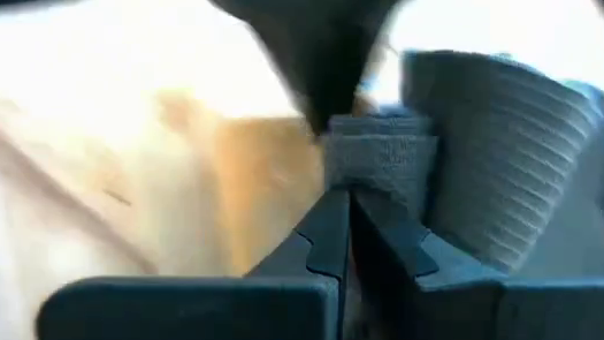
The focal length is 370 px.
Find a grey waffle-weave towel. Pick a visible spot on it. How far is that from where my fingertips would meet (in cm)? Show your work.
Where the fingertips would meet: at (359, 205), depth ≈ 10.9 cm
Grey waffle-weave towel: at (517, 121), depth ≈ 9.3 cm
Ahead = object depth − fingertip depth = 9.3 − 10.9 = -1.6 cm
Right of the fingertips ≈ 3.8 cm
Down from the fingertips ≈ -2.4 cm
Total distance = √(ahead² + right² + down²) = √((-1.6)² + 3.8² + (-2.4)²) = 4.8 cm
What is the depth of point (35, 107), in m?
0.163
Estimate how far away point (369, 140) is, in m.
0.100
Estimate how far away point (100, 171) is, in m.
0.164
